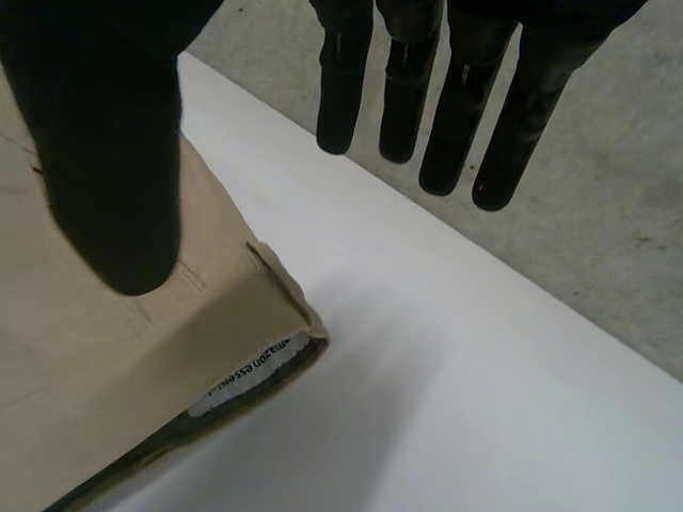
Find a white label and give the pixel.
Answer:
(250,372)

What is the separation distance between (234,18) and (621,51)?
519mm

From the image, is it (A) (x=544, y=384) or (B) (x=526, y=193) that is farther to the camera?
(B) (x=526, y=193)

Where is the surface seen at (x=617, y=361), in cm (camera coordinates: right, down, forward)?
(29.6, 11.5, 44.1)

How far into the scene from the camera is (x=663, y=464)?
34.2 centimetres

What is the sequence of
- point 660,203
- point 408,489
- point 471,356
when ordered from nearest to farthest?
point 408,489
point 471,356
point 660,203

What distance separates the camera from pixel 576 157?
46.6 cm

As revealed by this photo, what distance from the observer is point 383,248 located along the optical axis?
1.361ft

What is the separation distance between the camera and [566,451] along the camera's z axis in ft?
1.033

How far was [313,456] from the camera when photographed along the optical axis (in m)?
0.246

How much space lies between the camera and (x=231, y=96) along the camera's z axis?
0.592m

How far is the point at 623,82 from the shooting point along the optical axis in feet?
1.409

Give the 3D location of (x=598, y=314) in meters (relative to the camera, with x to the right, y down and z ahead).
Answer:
(0.308, 0.073, 0.493)

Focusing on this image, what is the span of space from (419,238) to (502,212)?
124 millimetres

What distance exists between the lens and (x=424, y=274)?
1.348ft

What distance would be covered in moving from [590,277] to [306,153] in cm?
37.4

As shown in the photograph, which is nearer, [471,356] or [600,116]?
[471,356]

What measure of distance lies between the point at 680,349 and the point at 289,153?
49.6 centimetres
